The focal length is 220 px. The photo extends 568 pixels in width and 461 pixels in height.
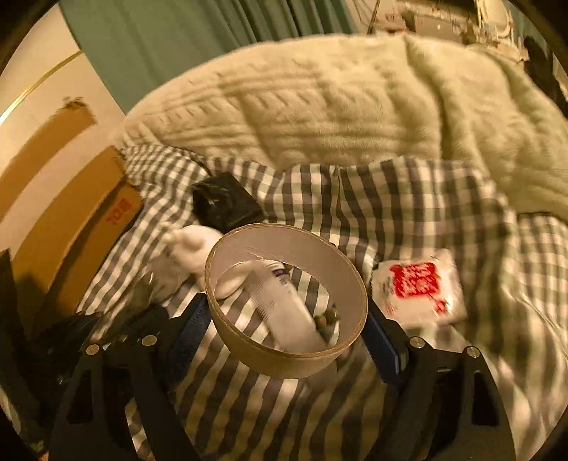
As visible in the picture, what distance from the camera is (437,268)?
0.120 metres

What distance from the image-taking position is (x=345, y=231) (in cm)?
19.6

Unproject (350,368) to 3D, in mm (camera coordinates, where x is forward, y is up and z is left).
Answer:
(112, -80, -41)

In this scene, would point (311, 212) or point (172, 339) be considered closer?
point (172, 339)

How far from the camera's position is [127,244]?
0.612 ft

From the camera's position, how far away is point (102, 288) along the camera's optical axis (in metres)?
0.154

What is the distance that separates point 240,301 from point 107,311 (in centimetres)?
13.2

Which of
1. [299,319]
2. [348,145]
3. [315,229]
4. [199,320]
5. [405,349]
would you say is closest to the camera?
[405,349]

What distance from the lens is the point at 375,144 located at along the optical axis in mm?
157

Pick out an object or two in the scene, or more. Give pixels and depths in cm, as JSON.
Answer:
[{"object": "white tube", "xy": [280, 308], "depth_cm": 15.2}, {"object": "white figurine", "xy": [187, 255], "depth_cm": 15.1}]

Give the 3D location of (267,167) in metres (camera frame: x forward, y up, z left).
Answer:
(0.217, 0.071, 0.016)

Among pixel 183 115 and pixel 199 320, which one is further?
pixel 183 115

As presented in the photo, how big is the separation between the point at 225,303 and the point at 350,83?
21.7 cm

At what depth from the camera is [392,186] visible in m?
0.144

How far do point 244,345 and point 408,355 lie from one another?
65 mm

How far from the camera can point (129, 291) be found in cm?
16.0

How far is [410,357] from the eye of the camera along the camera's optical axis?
64 millimetres

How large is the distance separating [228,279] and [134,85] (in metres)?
1.092
